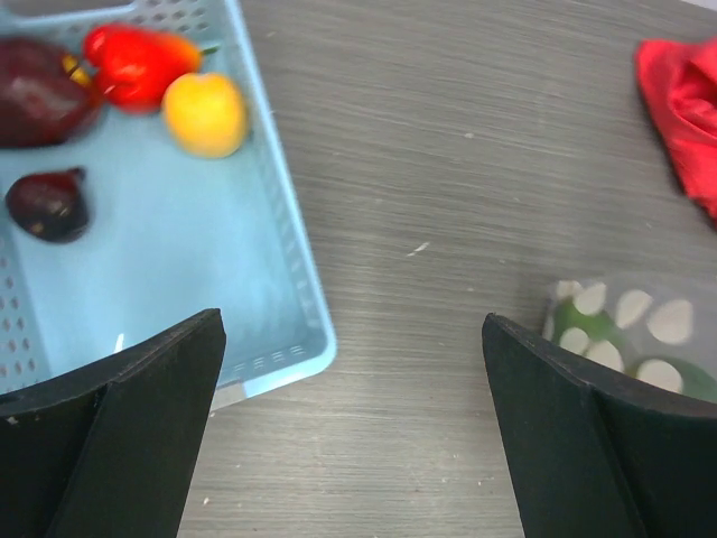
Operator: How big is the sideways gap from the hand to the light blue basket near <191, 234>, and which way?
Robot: Left 5.3 in
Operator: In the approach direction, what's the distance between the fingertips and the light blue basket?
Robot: 6.5 in
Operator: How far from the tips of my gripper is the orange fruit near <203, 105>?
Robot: 9.1 in
